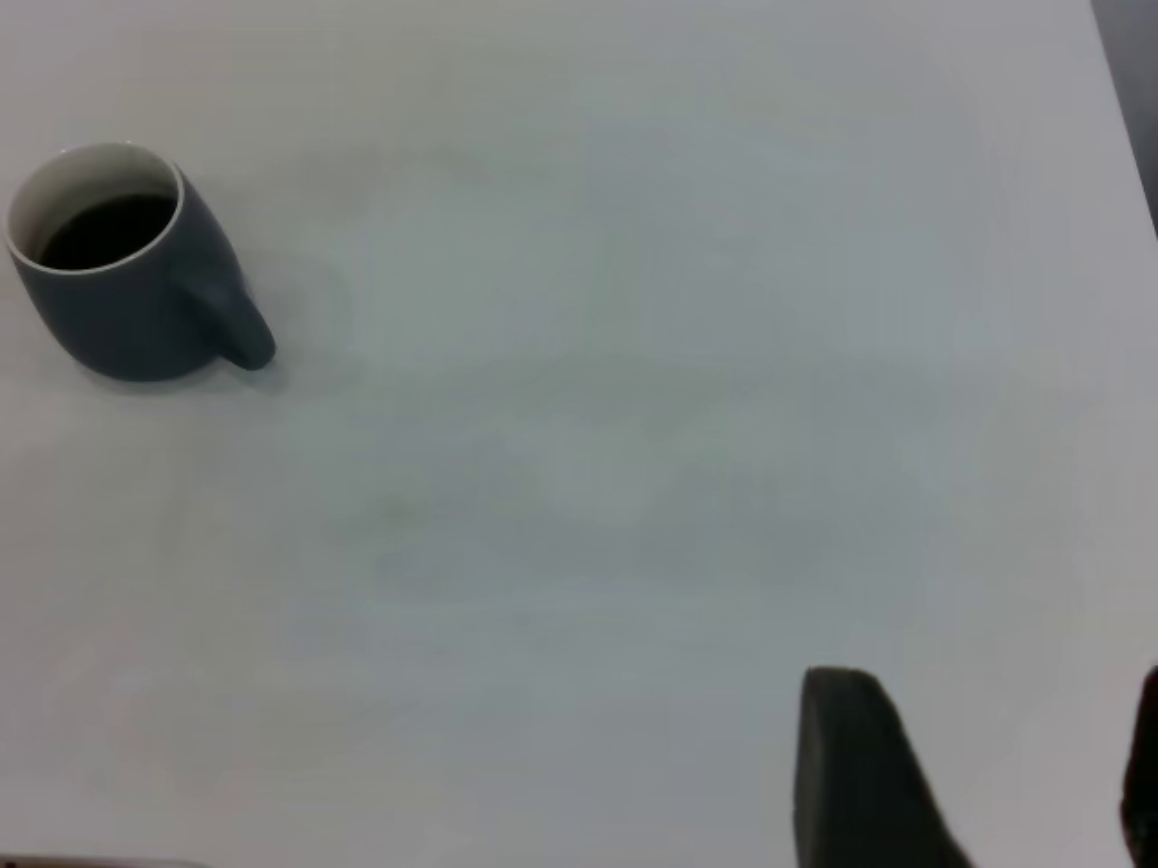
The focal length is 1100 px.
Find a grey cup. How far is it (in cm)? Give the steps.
Position in the image: (125, 281)
Opposite edges: (69, 150), (182, 374)
Span in pixels = sqrt((182 - 69)**2 + (374 - 150)**2) = 251 px
Real span ~ 11.5 cm
Depth = focal length * real span / span in pixels = 1100 * 11.5 / 251 = 50.4 cm
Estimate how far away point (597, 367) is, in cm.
56.3
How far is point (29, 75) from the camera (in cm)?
65.6
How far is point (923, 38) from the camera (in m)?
0.69
